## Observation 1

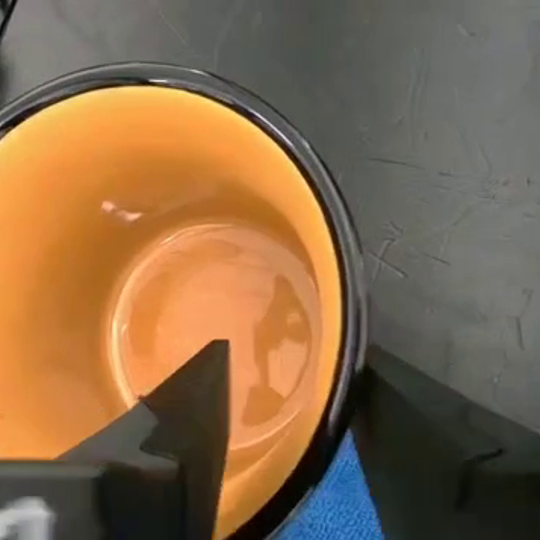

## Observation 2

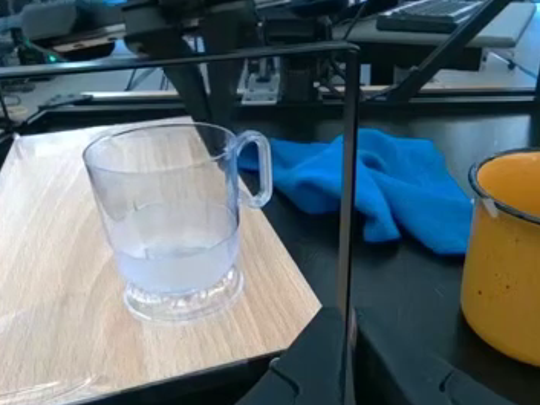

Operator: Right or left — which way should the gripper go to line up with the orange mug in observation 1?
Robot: Left
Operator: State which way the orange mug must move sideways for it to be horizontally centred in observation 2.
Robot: Left
